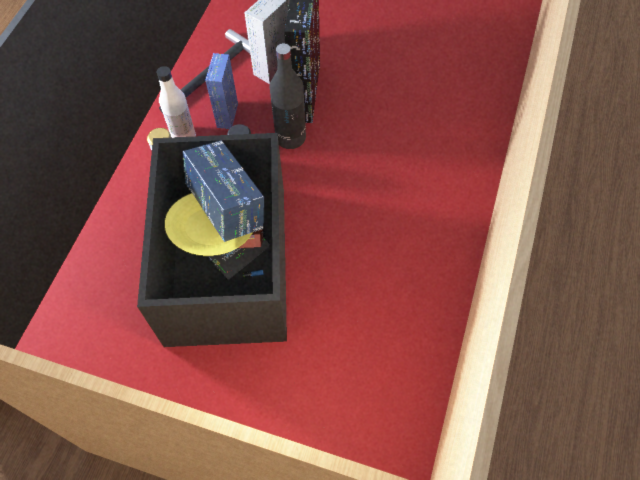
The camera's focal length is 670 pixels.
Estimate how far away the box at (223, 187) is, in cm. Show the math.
Real size ~ 20.9 cm
Edges: (196, 147), (252, 231)
Size in pixels = sqrt((252 - 196)**2 + (231 - 147)**2) = 101 px
Depth = focal length * real size / size in pixels = 670 * 20.9 / 101 = 138.6 cm
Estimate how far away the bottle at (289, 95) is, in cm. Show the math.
Real size ~ 7.2 cm
Edges: (271, 97), (303, 95)
Size in pixels = sqrt((303 - 271)**2 + (97 - 95)**2) = 32 px
Depth = focal length * real size / size in pixels = 670 * 7.2 / 32 = 150.8 cm
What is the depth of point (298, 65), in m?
1.502
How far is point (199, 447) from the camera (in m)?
1.088
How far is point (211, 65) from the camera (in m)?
1.544
